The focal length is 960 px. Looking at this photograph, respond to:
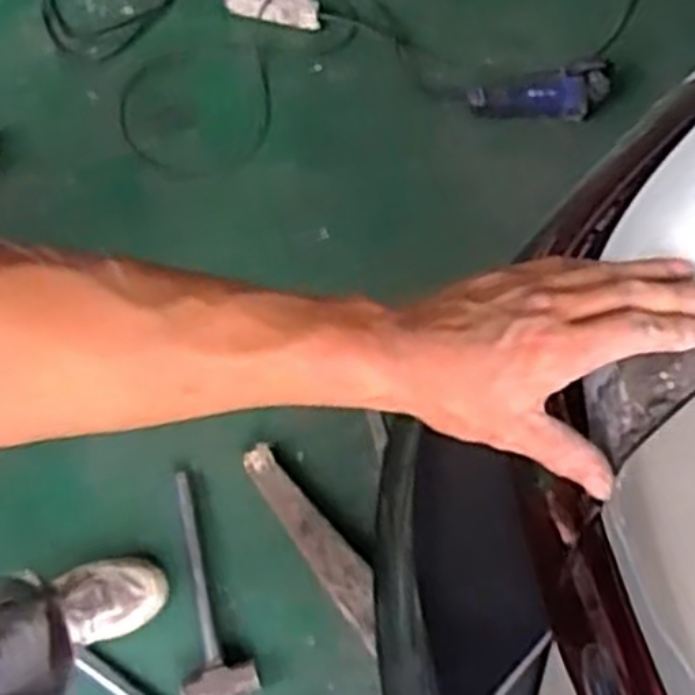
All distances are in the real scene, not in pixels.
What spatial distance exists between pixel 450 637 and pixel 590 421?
1.315ft

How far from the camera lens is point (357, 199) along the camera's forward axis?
1850 mm

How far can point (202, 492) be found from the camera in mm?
1470

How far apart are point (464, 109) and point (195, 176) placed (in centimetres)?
54.8

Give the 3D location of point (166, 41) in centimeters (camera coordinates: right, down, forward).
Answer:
(-36.2, -61.3, 187.7)

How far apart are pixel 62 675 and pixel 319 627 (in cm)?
52.5

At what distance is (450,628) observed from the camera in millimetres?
860

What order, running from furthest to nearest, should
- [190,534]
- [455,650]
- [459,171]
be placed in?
[459,171] > [190,534] > [455,650]

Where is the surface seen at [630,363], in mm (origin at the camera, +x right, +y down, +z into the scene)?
(146, 8, 496)

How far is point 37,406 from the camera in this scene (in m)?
0.395

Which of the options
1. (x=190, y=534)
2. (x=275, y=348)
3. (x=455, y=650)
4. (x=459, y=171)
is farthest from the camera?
(x=459, y=171)

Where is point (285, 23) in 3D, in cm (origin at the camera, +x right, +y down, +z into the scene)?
(-12.3, -64.2, 185.3)

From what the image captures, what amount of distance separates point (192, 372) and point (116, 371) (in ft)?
0.112

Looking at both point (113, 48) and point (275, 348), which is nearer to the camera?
point (275, 348)

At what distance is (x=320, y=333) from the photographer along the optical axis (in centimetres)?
45.3

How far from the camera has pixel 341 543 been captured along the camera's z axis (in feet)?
4.722

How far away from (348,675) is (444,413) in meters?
0.993

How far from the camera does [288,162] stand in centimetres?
185.8

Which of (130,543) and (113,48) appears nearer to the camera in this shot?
(130,543)

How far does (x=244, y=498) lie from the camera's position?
4.814ft

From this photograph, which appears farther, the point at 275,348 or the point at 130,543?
the point at 130,543

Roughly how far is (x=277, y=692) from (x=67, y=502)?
0.415 meters

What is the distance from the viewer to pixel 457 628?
2.807 feet
